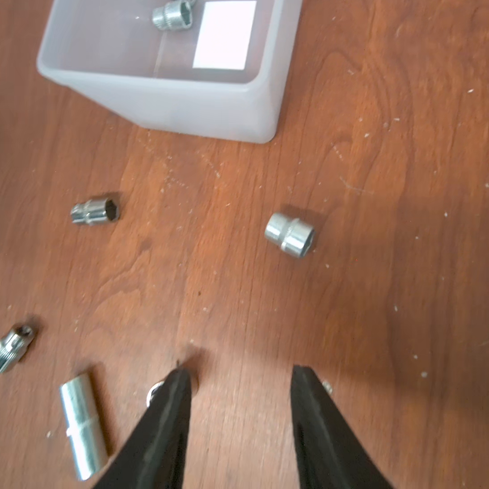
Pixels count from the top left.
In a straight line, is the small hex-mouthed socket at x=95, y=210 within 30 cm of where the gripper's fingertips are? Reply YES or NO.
YES.
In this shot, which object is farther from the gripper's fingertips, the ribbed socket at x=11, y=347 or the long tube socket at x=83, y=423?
The ribbed socket.
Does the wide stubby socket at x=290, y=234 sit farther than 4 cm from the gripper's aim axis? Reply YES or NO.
NO.
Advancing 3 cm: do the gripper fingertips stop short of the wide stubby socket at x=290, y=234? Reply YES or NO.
YES.
